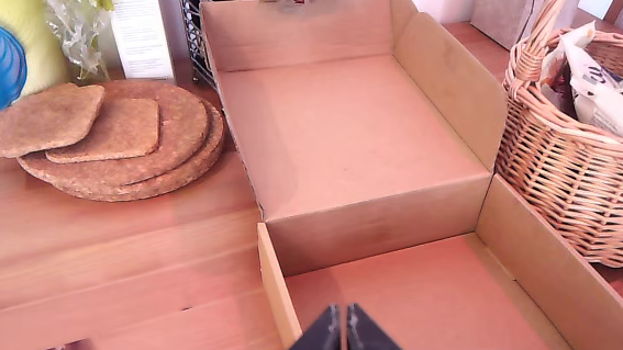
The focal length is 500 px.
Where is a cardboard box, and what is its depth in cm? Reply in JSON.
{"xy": [366, 119], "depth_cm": 45.0}
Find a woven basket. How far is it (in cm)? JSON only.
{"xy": [598, 184], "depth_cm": 36.7}
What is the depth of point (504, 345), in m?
0.36
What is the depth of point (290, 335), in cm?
29.2
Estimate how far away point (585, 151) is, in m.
0.36
